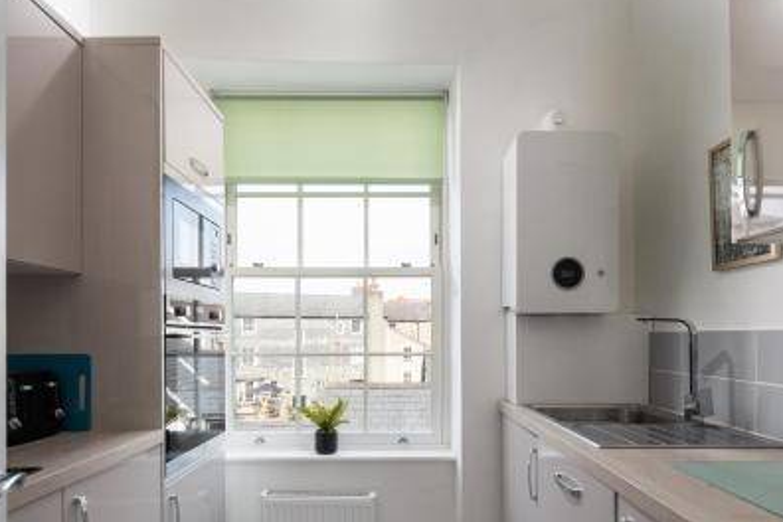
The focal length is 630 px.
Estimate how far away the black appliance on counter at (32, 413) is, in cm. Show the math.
Endpoints: (35, 370), (35, 440)
True size ≈ 20.5 cm
Apparent size = 440 - 370 = 70 px
Distance = focal length × true size / apparent size = 630 × 20.5 / 70 = 184.5 cm
